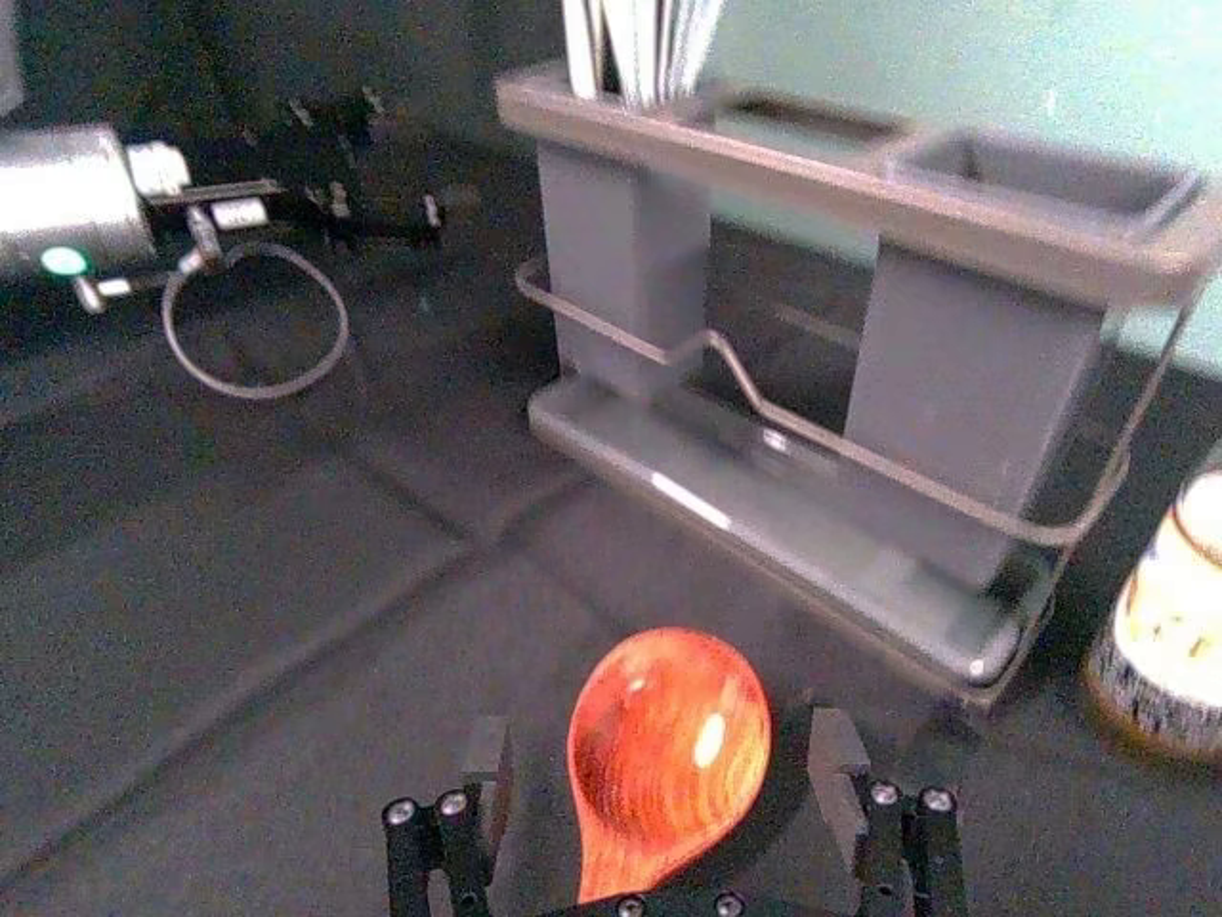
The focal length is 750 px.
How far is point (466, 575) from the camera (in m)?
0.314
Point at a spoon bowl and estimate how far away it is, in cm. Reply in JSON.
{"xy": [667, 736], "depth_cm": 23.1}
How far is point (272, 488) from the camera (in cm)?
36.3
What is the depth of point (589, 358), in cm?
33.8
